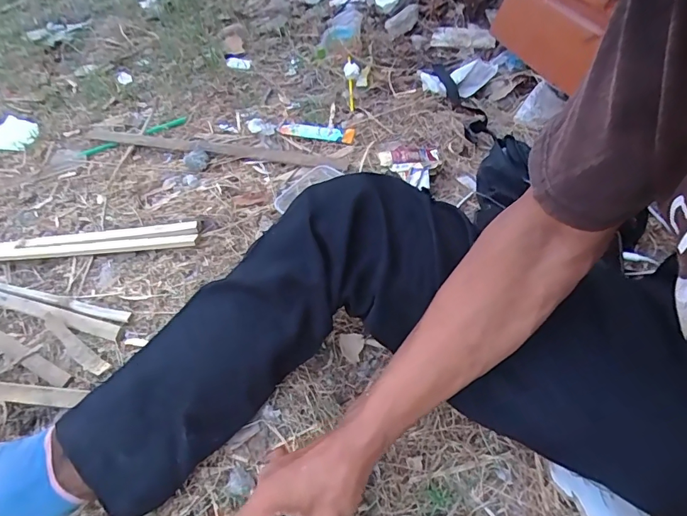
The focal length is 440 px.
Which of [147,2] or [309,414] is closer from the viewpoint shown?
[309,414]

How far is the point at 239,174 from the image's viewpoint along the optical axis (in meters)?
0.75

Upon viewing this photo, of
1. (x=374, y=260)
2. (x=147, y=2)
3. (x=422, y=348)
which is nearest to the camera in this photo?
(x=422, y=348)

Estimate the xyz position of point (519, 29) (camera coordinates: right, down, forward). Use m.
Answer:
(0.342, -0.443, 0.859)

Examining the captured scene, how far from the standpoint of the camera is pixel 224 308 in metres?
0.42

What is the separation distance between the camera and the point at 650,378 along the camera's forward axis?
37.5 cm

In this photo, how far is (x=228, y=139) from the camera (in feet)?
2.67

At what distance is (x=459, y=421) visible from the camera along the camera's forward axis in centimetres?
45.3

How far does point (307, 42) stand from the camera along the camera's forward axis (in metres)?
1.05

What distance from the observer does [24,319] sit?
595 mm

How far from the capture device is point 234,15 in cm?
120.2

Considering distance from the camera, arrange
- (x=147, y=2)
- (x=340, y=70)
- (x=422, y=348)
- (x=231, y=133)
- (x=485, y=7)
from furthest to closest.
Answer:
1. (x=147, y=2)
2. (x=485, y=7)
3. (x=340, y=70)
4. (x=231, y=133)
5. (x=422, y=348)

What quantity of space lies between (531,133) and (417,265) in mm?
498

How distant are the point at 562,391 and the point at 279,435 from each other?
27.8 cm

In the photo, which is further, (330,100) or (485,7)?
(485,7)

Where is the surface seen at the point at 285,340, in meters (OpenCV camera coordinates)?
(-0.054, 0.078, 0.418)

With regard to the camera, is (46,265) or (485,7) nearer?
(46,265)

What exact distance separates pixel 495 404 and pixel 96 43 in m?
1.30

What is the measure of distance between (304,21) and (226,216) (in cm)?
71.1

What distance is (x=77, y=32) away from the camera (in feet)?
4.02

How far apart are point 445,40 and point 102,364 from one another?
97.0cm

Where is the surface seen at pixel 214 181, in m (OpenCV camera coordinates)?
(-0.215, -0.128, 0.737)

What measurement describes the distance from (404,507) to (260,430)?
15.9cm
